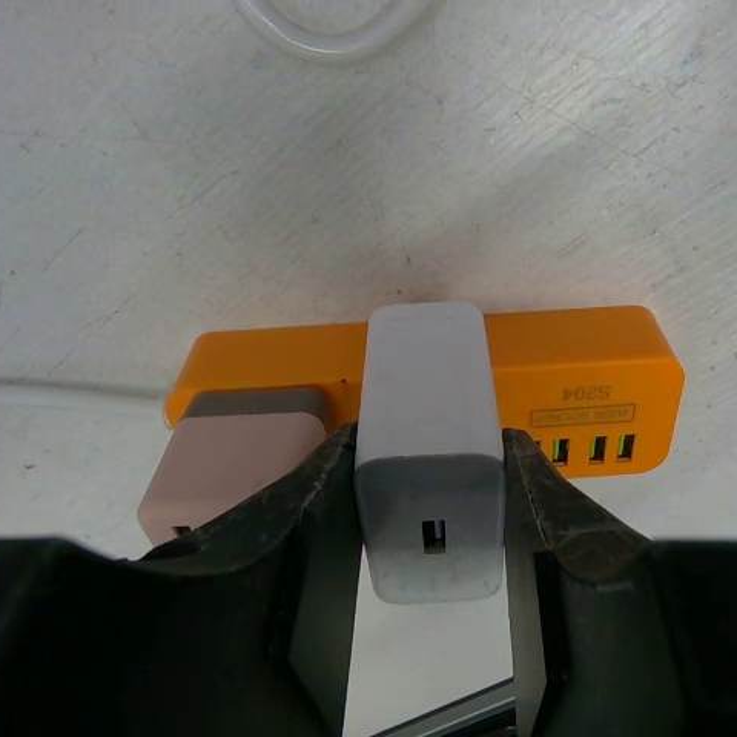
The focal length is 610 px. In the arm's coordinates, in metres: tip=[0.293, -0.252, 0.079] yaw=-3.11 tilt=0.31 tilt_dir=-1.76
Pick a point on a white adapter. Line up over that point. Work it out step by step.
White adapter: pixel (429, 444)
Spot straight below the gripper: (438, 442)
Error right in the image ≈ -0.001 m
Error up in the image ≈ 0.018 m
Image right, in the arm's axes = (cos(yaw), sin(yaw)) = (cos(-3.11), sin(-3.11)) = (-1.000, -0.032)
Image up, in the arm's axes = (-sin(yaw), cos(yaw)) = (0.032, -1.000)
Move = error right * image right + error up * image up = -0.001 * (-1.000, -0.032) + 0.018 * (0.032, -1.000) = (0.002, -0.018) m
New position = tip + move = (0.293, -0.252) + (0.002, -0.018) = (0.295, -0.270) m
Distance to move = sqrt(0.002^2 + (-0.018)^2) = 0.018 m
Lined up before moving (within 0.02 m)? 0.018 < 0.02, so yes
